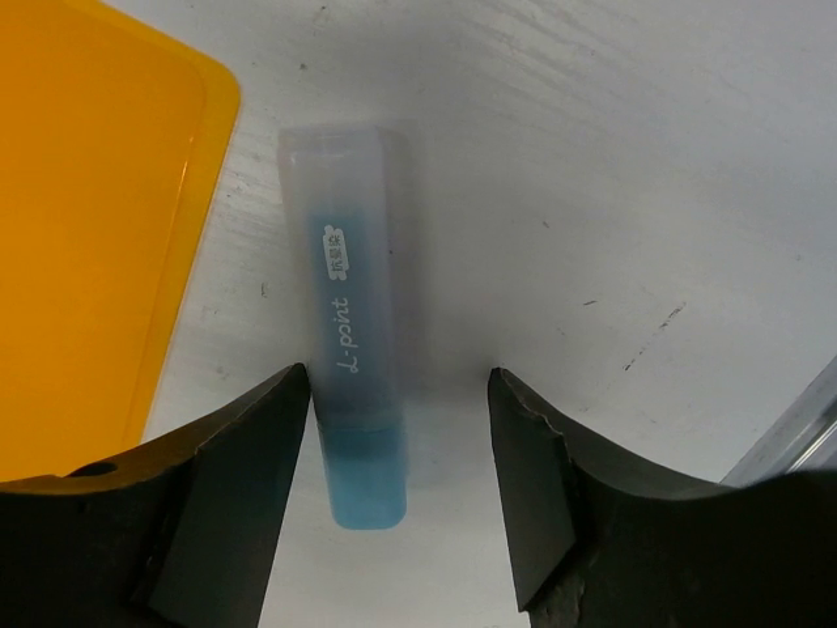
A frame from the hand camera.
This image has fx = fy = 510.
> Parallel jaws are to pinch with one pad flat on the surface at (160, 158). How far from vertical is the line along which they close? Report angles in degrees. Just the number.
2
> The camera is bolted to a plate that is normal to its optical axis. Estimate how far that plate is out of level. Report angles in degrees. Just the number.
28
